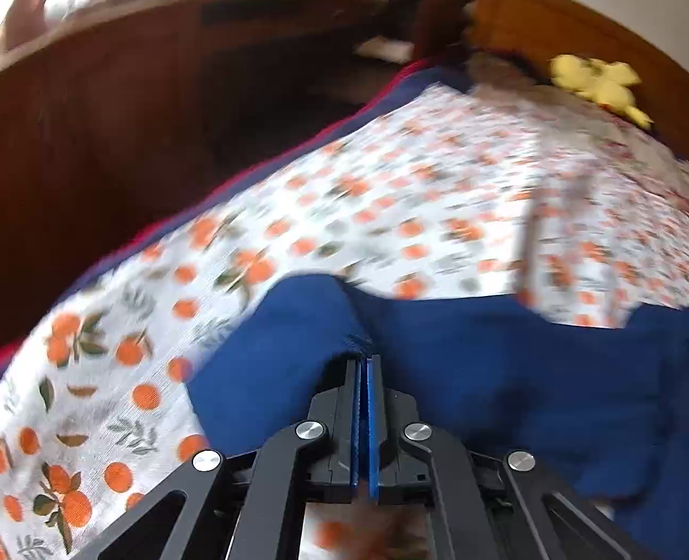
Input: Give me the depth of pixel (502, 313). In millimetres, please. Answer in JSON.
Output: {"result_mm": 252}
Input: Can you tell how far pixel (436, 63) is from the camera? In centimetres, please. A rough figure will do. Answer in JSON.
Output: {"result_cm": 84}
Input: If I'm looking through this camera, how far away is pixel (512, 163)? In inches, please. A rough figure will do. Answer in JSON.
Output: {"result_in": 20}
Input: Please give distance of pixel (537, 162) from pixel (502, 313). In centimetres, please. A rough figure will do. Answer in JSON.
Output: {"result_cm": 43}
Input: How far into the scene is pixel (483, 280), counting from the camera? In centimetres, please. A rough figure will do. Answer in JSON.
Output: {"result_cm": 29}
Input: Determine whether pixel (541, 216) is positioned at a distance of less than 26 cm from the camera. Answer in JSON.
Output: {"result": false}
